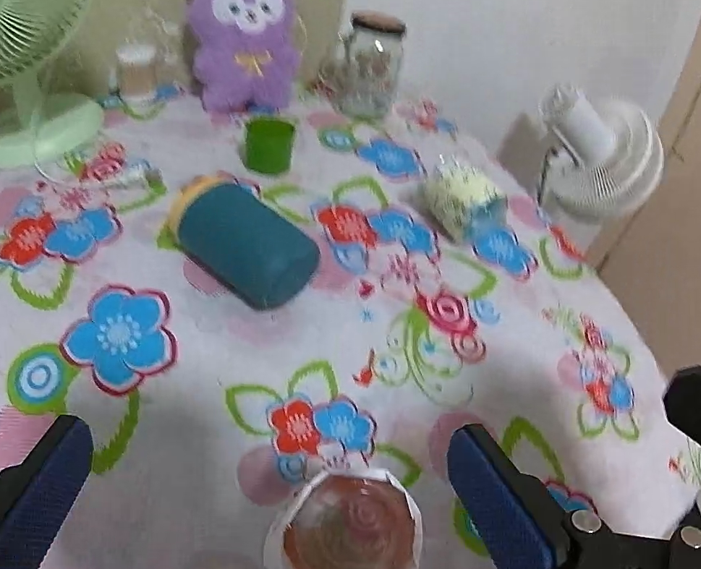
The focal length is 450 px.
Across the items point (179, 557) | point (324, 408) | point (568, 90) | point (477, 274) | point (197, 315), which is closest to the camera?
point (179, 557)

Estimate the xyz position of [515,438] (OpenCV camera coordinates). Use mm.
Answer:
(124, 109, 296)

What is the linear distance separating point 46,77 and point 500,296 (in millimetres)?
625

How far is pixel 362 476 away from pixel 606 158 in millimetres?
829

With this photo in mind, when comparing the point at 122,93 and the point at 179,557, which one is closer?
the point at 179,557

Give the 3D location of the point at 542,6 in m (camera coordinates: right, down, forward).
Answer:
(0.407, -0.536, 0.694)

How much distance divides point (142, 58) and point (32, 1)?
0.226m

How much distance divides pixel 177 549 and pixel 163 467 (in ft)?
0.167

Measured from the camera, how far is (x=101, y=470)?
21.4 cm

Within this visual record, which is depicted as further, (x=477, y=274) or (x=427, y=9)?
(x=427, y=9)

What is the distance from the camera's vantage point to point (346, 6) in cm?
58.1

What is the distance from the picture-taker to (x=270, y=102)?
53.7cm

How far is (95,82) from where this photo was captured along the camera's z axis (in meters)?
0.501

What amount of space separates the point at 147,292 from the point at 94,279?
48mm

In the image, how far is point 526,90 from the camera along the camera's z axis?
841 millimetres

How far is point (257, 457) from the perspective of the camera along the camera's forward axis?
247mm

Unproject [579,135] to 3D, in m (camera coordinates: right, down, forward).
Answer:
(0.444, -0.276, 0.729)

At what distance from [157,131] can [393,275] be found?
324mm

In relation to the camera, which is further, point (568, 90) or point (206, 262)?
point (568, 90)

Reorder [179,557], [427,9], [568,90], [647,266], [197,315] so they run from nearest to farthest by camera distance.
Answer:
[179,557]
[197,315]
[427,9]
[568,90]
[647,266]

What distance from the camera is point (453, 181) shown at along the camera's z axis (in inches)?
15.76

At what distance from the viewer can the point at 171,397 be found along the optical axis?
259mm

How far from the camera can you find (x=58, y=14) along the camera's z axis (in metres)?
0.285
